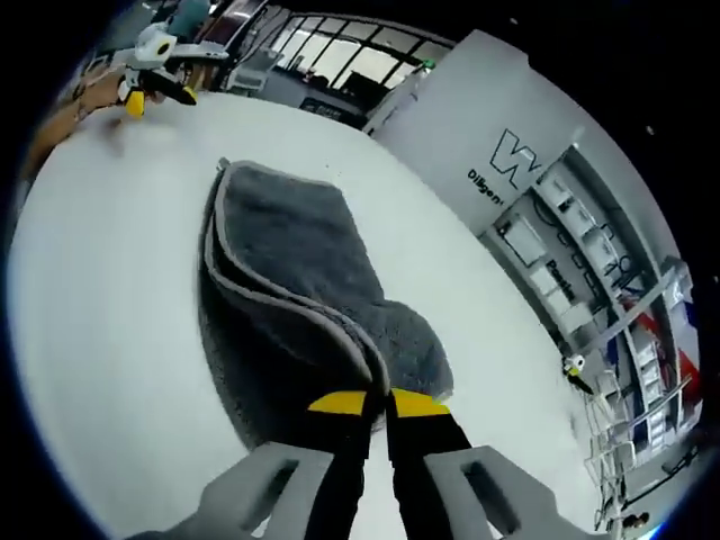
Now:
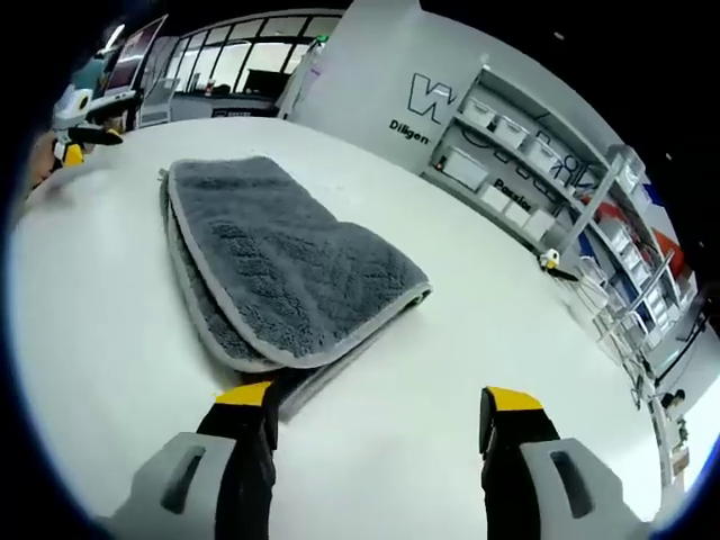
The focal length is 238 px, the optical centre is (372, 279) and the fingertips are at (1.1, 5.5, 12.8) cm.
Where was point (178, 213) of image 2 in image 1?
[219, 231]
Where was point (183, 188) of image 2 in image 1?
[234, 203]
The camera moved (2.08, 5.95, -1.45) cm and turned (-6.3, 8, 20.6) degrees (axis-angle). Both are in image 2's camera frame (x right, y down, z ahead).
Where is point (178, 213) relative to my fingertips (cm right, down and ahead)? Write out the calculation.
In image 1: (219, 231)
Lens distortion: too large to triangulate
Depth by eye ≈ 15.3 cm
Right of the camera ≈ -17.4 cm
Down from the camera ≈ -6.0 cm
From the fingertips = (right, down, depth) - fingertips = (-17.4, -6.0, 15.3) - (1.1, 5.5, 12.8) = (-18.5, -11.5, 2.5) cm
If I closed now, would that point be between the fingertips? no
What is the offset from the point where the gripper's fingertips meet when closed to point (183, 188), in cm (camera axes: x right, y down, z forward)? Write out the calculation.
In image 1: (234, 203)
Lens distortion: too large to triangulate
Depth by eye ≈ 17.8 cm
Right of the camera ≈ -20.0 cm
Down from the camera ≈ -9.7 cm
From the fingertips = (right, down, depth) - fingertips = (-20.0, -9.7, 17.8) - (1.1, 5.5, 12.8) = (-21.1, -15.2, 5.0) cm
If I closed now, would that point be between the fingertips? no
